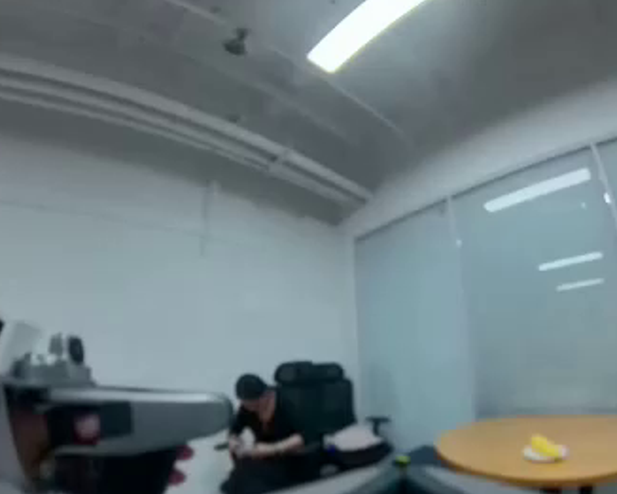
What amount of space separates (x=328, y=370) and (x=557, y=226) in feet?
6.778

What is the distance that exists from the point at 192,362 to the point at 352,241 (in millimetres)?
1827

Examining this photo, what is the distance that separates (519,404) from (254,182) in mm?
2849

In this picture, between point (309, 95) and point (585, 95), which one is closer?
point (585, 95)

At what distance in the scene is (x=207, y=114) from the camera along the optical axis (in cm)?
215.2

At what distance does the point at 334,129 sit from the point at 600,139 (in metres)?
2.280

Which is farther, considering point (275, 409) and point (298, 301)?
point (298, 301)

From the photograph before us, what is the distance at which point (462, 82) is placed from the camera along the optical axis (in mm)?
2290

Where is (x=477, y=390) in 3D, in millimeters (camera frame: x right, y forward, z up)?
(1066, 1444, -898)

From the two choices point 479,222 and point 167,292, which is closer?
point 479,222

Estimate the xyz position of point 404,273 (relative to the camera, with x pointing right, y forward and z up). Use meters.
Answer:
(0.773, 2.271, -0.197)

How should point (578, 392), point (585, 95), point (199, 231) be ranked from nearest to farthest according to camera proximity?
point (578, 392) < point (585, 95) < point (199, 231)

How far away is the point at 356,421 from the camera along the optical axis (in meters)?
2.149

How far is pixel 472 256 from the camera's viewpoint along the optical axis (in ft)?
5.840

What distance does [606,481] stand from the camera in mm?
293

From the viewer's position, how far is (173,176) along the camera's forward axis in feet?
8.111

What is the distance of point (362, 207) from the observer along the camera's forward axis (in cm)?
296.5

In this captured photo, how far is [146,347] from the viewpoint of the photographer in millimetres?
1837

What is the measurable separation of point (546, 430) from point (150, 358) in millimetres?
2343

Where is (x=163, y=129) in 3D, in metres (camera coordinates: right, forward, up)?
(-1.096, 2.214, 0.899)

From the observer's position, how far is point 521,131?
1.706 m

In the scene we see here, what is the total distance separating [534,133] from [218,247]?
2.496m

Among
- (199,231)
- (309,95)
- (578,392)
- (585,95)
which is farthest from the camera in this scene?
(309,95)
